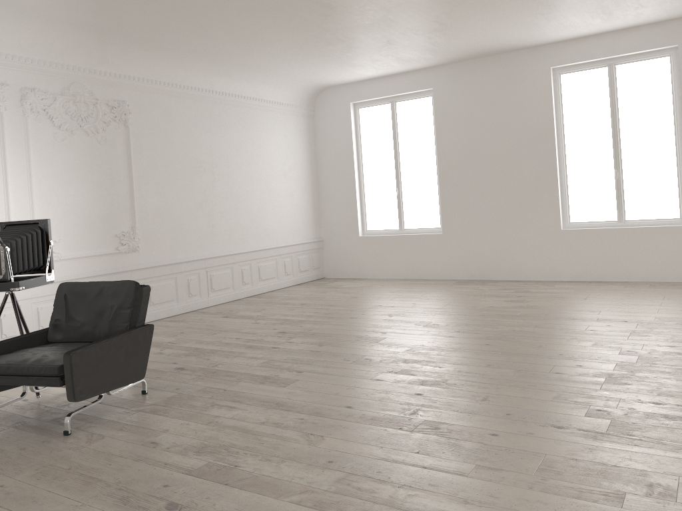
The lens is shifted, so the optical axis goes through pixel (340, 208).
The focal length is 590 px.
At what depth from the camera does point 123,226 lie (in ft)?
26.3

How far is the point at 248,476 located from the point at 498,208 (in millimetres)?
7624

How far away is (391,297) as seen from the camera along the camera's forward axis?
8.97 m

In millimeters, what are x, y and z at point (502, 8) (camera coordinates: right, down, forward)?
(2048, -2540, 7466)

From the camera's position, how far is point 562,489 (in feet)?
9.49

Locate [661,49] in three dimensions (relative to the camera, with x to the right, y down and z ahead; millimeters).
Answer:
(4755, -2363, 8749)

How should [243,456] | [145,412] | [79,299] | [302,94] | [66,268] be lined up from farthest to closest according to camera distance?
[302,94] → [66,268] → [79,299] → [145,412] → [243,456]

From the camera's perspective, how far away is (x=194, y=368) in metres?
5.61

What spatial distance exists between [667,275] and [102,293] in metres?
7.82

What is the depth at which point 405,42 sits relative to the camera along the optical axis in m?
8.80

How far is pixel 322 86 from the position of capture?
11537 mm

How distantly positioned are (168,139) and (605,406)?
6902 millimetres

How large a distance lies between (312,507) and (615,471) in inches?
61.7

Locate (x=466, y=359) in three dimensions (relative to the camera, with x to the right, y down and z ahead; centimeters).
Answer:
(113, 136, 530)

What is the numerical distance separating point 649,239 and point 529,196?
1.88 m

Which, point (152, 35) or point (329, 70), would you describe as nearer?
point (152, 35)

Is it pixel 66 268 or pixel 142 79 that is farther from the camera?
pixel 142 79

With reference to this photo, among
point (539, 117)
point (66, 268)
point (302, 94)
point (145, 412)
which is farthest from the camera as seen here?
point (302, 94)

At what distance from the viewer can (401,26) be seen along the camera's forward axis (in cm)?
794

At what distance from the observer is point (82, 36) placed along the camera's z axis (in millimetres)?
7342

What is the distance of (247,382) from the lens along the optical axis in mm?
5042

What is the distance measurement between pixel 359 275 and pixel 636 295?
515cm

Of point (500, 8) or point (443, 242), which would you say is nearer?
point (500, 8)
